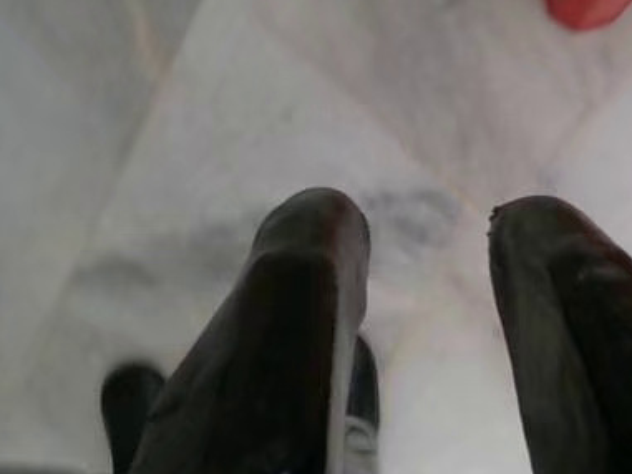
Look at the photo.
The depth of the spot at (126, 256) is 26.9 in.
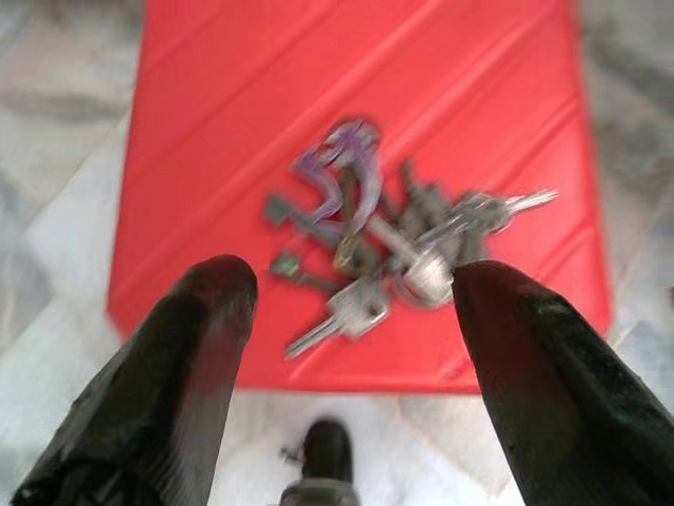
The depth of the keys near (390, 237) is 8.0 in.
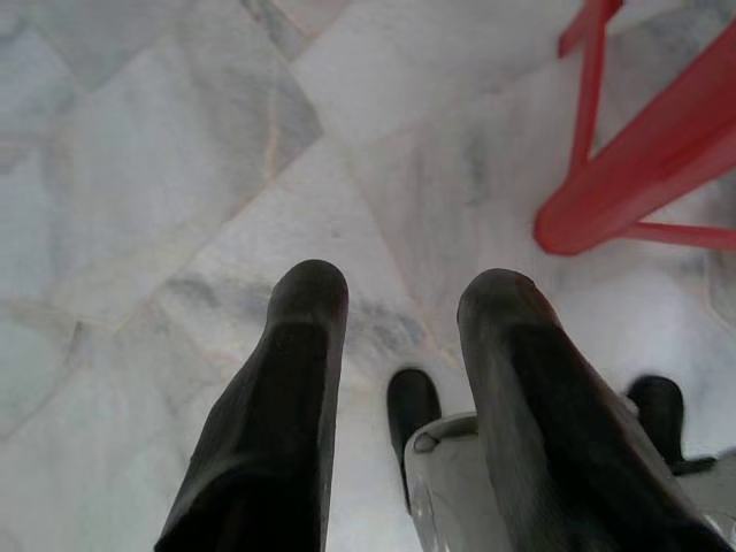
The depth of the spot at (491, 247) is 25.3 in.
